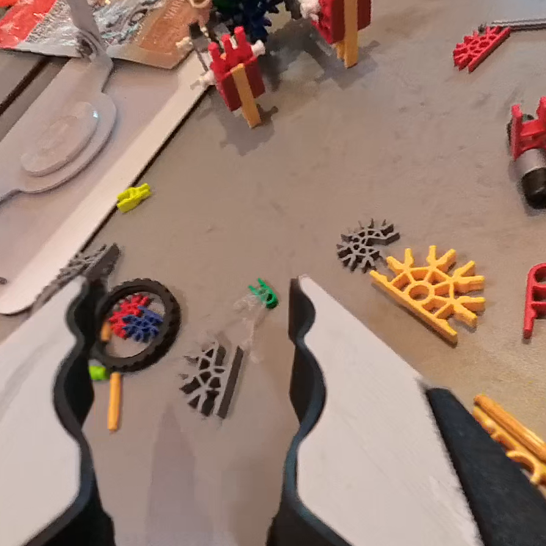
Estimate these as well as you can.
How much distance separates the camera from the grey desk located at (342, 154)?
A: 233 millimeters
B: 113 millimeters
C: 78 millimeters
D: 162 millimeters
A
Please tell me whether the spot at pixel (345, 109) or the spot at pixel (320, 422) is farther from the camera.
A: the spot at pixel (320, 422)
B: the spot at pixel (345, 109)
B
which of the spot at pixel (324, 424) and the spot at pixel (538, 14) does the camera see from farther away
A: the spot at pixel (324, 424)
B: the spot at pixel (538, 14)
B
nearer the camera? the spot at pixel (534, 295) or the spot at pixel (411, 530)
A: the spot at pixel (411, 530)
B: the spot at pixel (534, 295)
A
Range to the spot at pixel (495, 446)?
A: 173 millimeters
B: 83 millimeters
B
